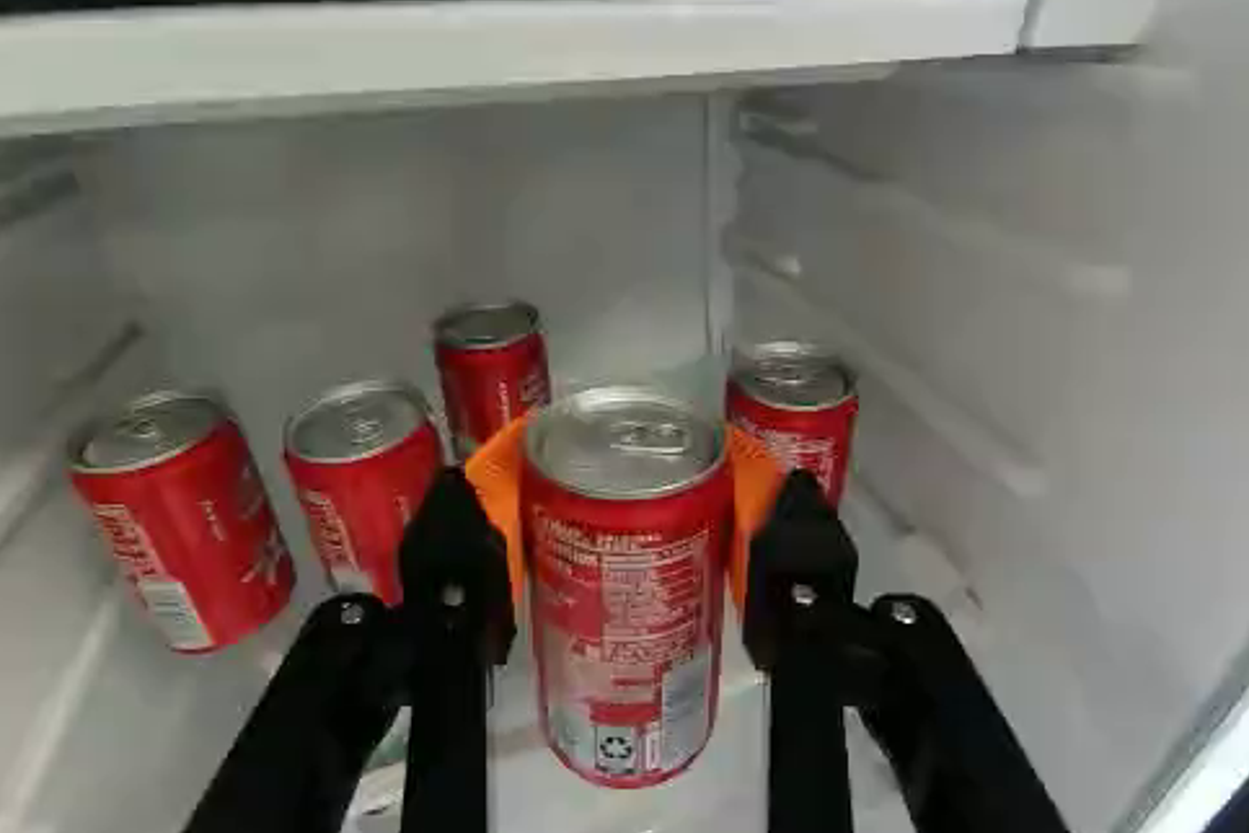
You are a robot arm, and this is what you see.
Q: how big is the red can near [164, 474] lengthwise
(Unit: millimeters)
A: around 107 millimeters
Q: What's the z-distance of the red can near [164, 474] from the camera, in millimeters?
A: Close to 226 millimeters.
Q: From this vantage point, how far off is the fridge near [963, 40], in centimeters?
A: Depth: 16.3 centimeters.
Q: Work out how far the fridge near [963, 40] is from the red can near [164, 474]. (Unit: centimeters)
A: Just about 29.9 centimeters.
